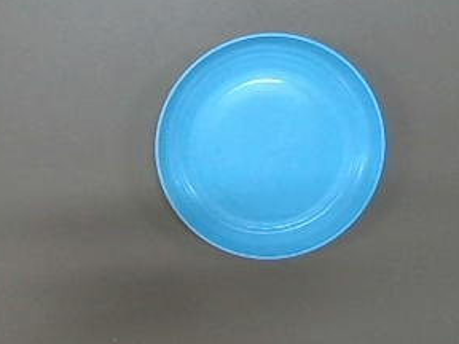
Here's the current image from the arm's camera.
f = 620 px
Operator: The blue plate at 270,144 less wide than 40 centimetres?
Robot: yes
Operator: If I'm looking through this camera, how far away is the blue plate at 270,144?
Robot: 54.9 centimetres
